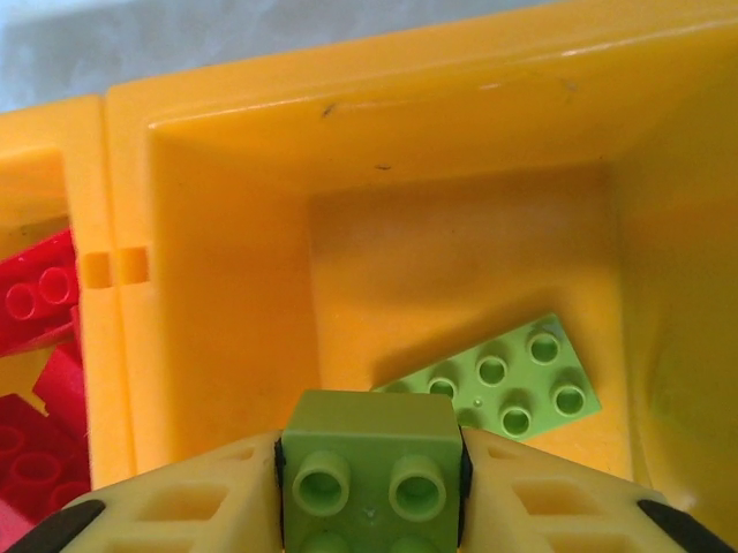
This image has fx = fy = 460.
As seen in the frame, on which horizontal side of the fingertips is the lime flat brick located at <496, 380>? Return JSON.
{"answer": "right"}
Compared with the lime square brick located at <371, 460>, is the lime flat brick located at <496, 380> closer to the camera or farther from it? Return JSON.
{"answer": "farther"}
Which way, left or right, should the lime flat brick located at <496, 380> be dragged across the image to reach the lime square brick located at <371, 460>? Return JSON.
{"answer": "left"}
